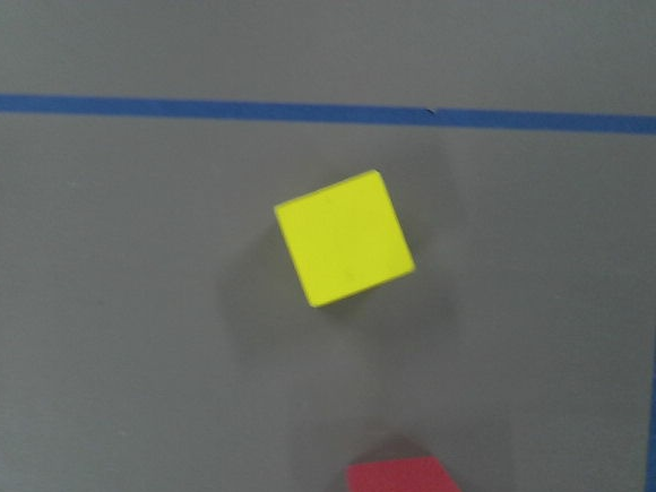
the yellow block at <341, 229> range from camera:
24 cm.
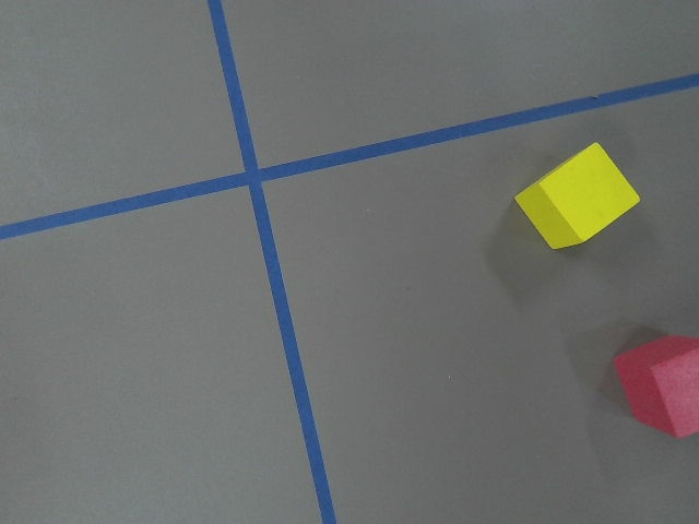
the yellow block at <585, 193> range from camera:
34 cm.
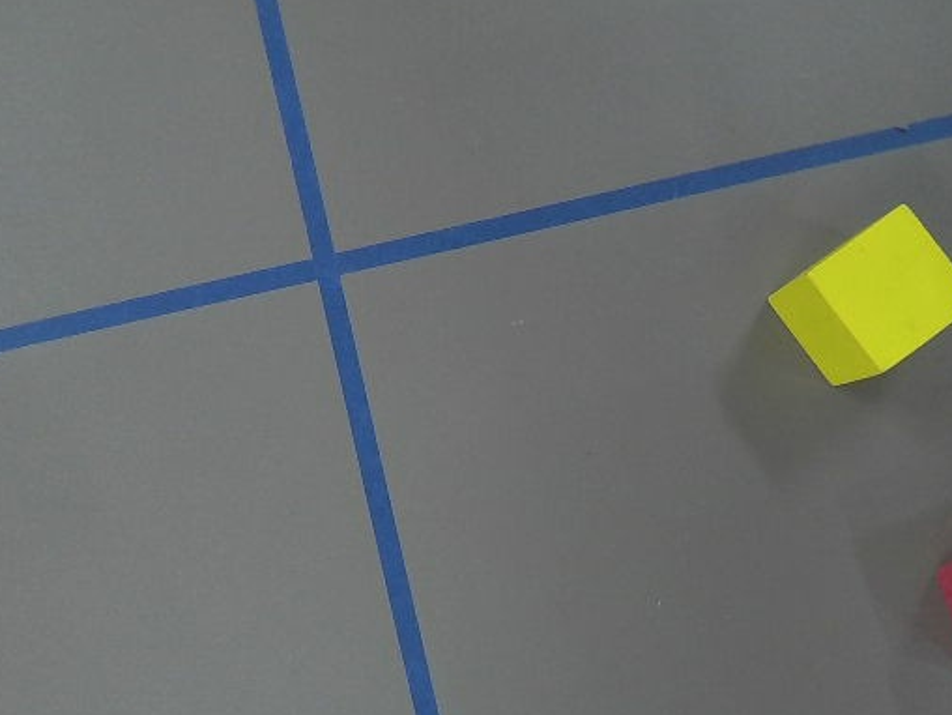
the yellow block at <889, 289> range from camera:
34 cm.
